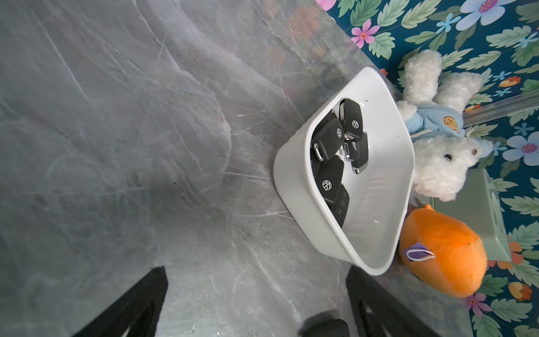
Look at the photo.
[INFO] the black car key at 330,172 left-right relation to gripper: Right
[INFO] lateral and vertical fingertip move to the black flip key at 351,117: Right by 13.3 centimeters / up by 2.8 centimeters
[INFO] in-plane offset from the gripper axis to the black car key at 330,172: Right by 8.9 centimeters / down by 2.3 centimeters
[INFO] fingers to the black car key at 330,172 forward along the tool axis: 14.9 centimeters
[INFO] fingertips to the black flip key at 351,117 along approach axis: 21.7 centimeters
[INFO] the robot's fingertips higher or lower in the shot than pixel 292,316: Higher
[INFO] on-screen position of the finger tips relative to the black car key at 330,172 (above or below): Below
